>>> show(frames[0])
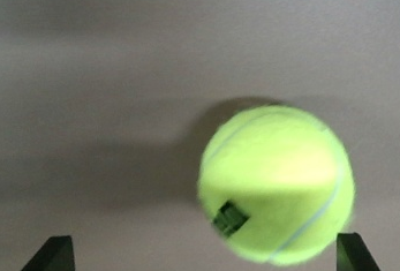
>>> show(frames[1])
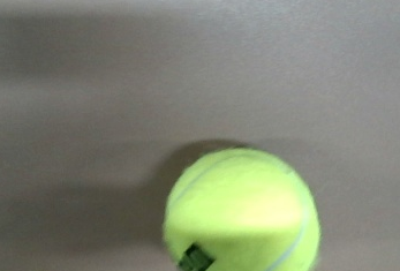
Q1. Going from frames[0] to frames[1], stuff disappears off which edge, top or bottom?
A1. bottom

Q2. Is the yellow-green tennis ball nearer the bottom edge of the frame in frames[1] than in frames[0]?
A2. yes

